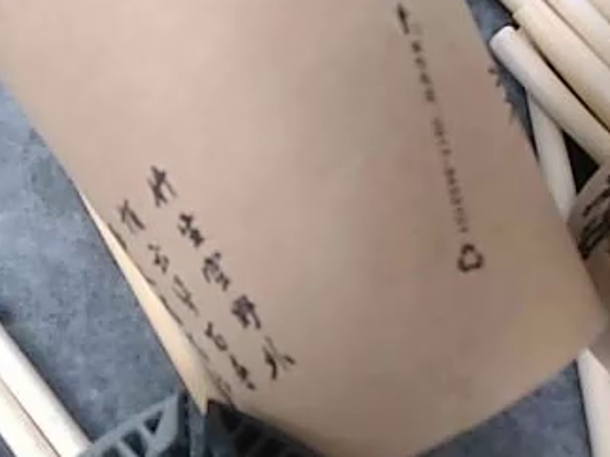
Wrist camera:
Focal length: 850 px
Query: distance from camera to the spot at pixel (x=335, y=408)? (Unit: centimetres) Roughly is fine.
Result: 11 centimetres
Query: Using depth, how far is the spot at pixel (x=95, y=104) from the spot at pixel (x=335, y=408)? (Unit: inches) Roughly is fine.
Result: 2 inches
